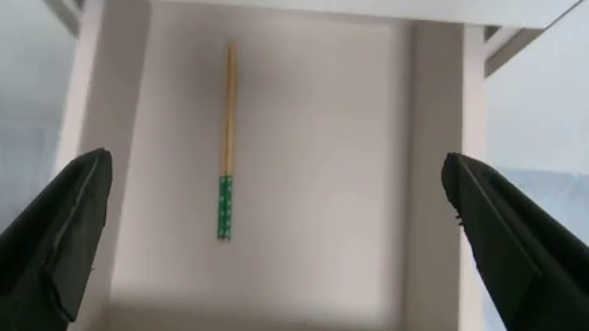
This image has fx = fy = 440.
The camera sees the spot at pixel (562, 10) at a depth of three hundred fifty-seven millimetres.
The camera sees the spot at pixel (166, 42) at a depth of five hundred two millimetres.
By my estimate, the spot at pixel (408, 101) is five hundred thirteen millimetres from the camera.
The scene depth at the spot at pixel (182, 303) is four hundred sixty-eight millimetres.
The distance between the lens and the spot at pixel (250, 326) is four hundred sixty-nine millimetres.
The range from the camera to the spot at pixel (245, 163) is four hundred ninety-four millimetres.
